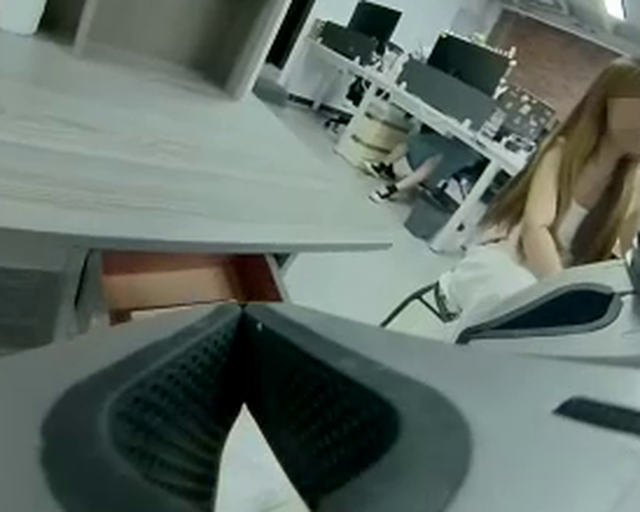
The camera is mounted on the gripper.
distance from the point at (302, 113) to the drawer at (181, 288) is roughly 11.4 ft
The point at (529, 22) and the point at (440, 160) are 11.5 ft apart.
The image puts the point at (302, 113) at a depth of 11.4 ft.
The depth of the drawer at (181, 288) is 1.2 ft.
